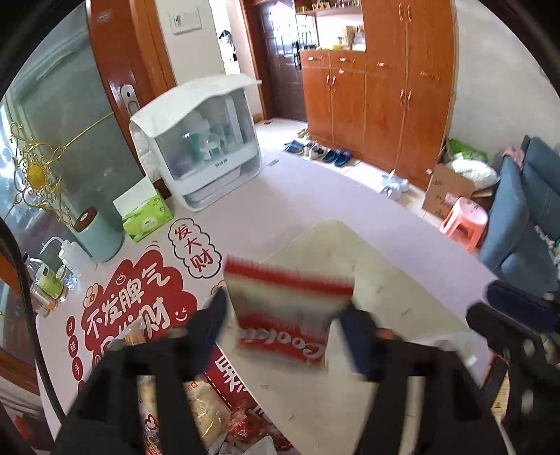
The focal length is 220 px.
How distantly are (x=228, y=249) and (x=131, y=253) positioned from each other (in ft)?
0.936

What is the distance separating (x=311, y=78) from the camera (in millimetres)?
1590

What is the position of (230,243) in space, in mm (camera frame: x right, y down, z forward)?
(-101, 12, 440)

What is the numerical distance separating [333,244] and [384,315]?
0.148 meters

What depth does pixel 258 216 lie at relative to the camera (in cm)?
48.0

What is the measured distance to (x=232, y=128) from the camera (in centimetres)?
46.2

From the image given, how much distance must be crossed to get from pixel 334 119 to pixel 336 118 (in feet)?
0.115

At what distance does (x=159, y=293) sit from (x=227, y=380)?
0.225 m

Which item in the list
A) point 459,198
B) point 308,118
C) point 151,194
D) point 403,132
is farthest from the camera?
point 308,118

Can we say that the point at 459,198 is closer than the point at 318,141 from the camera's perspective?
Yes

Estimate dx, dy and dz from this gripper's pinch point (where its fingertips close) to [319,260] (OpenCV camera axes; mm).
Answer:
(72, 6, 242)

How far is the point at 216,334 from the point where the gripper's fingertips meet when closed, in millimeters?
55

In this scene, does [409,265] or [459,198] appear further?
[459,198]

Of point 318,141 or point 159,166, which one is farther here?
point 318,141

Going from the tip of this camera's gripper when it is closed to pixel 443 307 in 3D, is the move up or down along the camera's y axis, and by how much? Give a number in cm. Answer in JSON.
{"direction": "down", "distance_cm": 5.4}

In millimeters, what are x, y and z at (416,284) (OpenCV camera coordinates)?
(179, 61, 233)

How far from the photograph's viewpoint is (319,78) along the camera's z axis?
5.029 ft

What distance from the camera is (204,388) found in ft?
0.811

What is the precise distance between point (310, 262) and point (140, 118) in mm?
428

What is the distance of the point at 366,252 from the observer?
0.980ft

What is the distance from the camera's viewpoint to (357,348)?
0.076m

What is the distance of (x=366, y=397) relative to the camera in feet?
0.635

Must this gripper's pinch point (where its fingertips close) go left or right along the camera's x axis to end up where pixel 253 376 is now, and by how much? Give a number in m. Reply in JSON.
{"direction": "left", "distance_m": 0.031}

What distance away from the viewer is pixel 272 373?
0.247m

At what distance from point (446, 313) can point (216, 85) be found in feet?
1.901

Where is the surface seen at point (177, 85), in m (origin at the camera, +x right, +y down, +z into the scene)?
(-0.276, -0.415, 0.433)

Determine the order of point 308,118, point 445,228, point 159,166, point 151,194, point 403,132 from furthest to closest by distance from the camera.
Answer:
point 308,118
point 403,132
point 445,228
point 151,194
point 159,166
